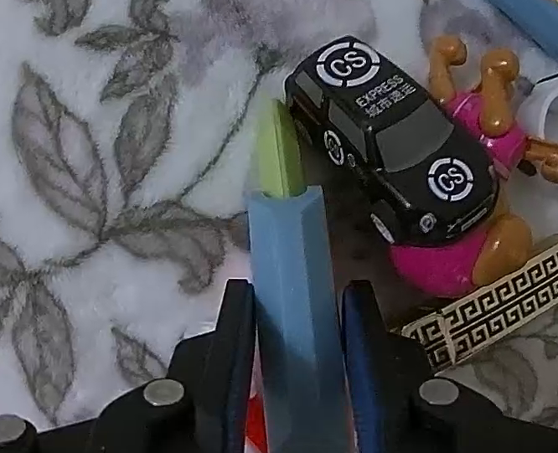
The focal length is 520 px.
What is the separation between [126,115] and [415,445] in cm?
12.7

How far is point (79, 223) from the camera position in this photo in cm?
15.0

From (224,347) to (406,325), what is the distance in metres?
0.077

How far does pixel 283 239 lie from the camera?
0.122 metres

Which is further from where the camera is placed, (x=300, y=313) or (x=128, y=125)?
(x=128, y=125)

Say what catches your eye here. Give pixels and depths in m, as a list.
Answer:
- blue utility knife (295,308): 0.116 m

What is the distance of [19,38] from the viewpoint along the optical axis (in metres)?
0.149

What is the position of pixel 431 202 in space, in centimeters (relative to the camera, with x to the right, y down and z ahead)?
(3.8, -0.6, 12.4)

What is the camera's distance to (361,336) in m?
0.100

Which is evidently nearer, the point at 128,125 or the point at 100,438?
the point at 100,438

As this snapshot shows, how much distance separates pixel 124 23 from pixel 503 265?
141 mm

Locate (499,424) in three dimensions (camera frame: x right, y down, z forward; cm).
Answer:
(3.4, 3.2, 7.1)

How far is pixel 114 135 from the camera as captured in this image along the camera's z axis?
0.153m

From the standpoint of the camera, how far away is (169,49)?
15.8cm

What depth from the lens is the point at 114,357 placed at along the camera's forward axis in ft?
0.488

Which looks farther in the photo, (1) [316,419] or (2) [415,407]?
(1) [316,419]

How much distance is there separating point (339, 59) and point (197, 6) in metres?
0.057

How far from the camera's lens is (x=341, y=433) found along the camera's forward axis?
0.374 feet
